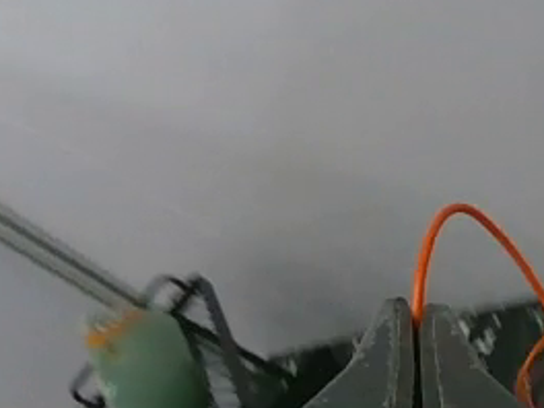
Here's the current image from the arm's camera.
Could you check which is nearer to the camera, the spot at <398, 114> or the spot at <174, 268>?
The spot at <398, 114>.

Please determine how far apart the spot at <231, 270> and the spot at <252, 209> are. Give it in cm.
14.3 cm.

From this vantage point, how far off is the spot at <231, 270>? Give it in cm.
97.0 cm.

